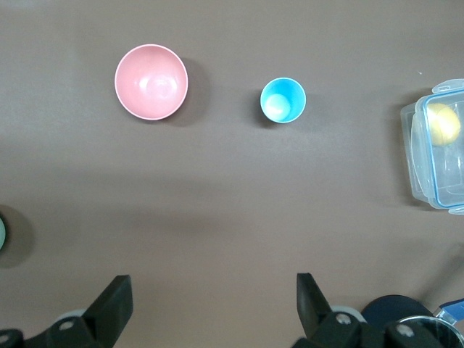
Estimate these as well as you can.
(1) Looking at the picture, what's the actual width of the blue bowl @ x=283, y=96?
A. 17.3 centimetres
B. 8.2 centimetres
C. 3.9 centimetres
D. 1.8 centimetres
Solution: B
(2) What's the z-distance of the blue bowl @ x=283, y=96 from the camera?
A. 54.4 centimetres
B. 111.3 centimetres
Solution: A
